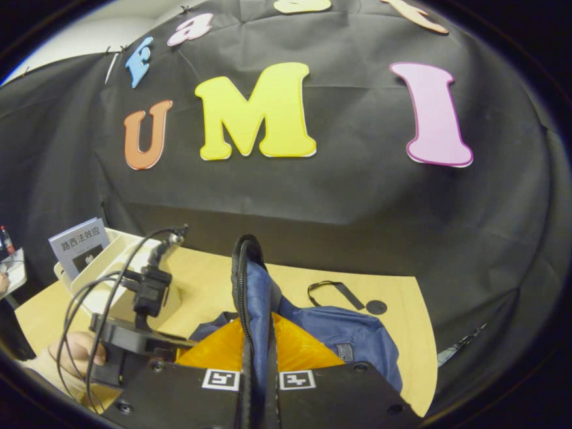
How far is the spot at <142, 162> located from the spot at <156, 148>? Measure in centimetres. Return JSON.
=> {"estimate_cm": 11.3}
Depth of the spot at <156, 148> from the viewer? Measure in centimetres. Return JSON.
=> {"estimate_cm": 63.0}
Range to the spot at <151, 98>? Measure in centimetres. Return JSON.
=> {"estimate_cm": 57.3}
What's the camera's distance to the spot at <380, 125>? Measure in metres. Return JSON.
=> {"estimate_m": 0.400}
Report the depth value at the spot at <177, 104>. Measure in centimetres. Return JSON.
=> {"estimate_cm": 55.5}
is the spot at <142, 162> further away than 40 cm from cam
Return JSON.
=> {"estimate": true}
